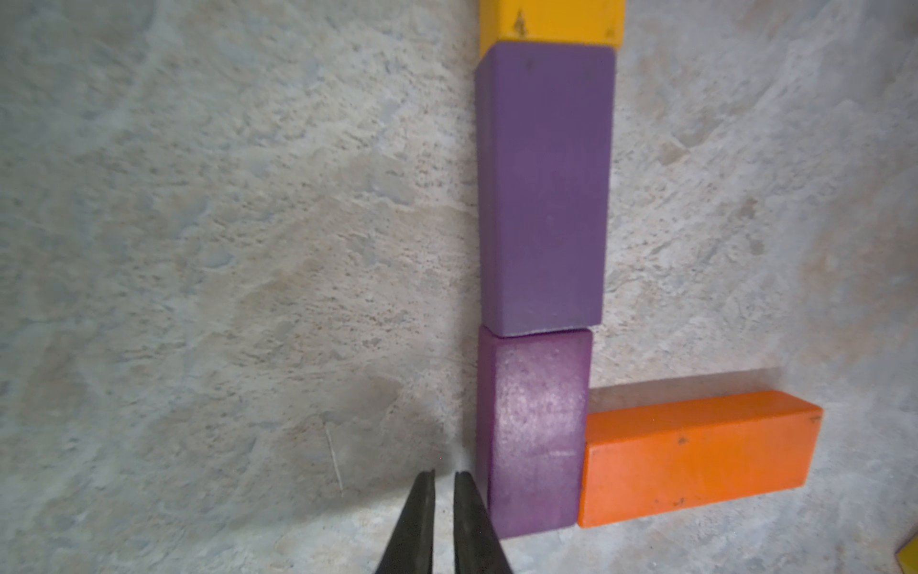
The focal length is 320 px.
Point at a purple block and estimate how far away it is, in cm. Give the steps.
Position in the image: (533, 371)
Edge pixels: (528, 533), (535, 335)
Apparent size = √((535 − 528)² + (533 − 335)²) = 198 px
Physical size ≈ 5.7 cm
Depth = focal length × physical size ÷ apparent size = 320 × 5.7 ÷ 198 = 9.2 cm
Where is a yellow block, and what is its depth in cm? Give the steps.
Position in the image: (533, 20)
Edge pixels: (480, 28), (623, 28)
Apparent size = 623 − 480 = 143 px
Physical size ≈ 3.1 cm
Depth = focal length × physical size ÷ apparent size = 320 × 3.1 ÷ 143 = 6.9 cm
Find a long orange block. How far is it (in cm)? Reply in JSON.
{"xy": [693, 453], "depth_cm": 9.9}
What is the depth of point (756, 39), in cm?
8.9
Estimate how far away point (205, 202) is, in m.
0.073
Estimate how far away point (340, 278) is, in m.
0.082
